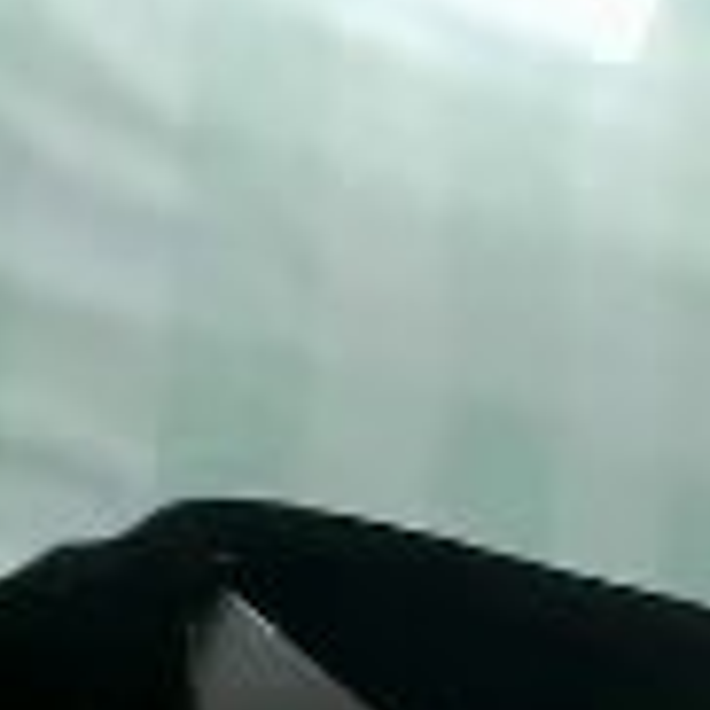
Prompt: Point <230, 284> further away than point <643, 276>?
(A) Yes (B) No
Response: B

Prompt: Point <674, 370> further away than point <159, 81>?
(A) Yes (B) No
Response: A

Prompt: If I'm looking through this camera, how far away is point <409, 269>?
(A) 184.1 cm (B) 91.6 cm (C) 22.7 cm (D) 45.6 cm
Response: D

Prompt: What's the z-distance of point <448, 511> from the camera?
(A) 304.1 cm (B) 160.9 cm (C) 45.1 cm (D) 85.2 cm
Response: C

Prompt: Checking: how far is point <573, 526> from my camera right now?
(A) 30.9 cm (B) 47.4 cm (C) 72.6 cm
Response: B

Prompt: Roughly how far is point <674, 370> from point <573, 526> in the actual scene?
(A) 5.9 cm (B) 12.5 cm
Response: A

